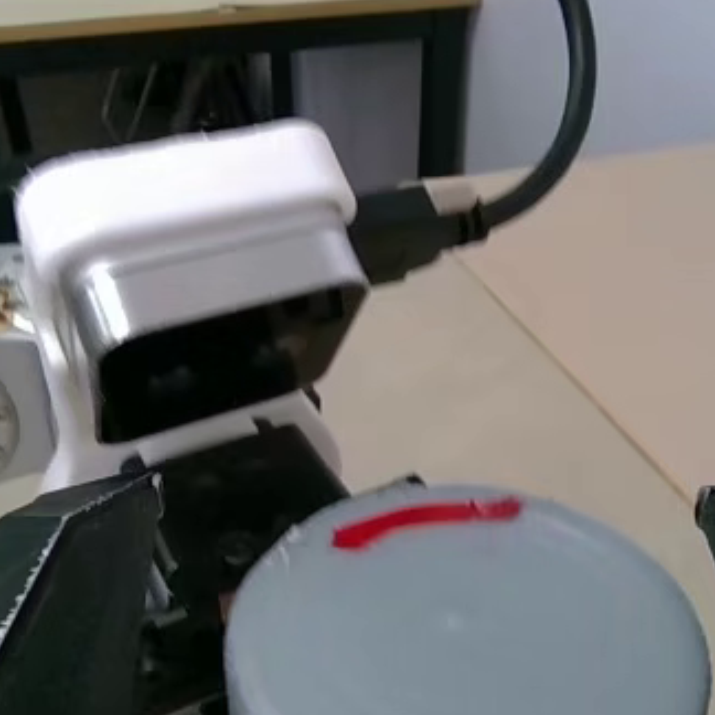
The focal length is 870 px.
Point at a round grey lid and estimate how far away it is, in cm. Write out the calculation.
Position in the image: (468, 676)
Edges: (230, 688), (709, 688)
Size in pixels = 709 − 230 = 479 px
Real size ≈ 4.7 cm
Depth = focal length × real size ÷ size in pixels = 870 × 4.7 ÷ 479 = 8.5 cm
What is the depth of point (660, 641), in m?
0.089
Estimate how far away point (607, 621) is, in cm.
9.1
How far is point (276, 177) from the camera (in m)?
0.121
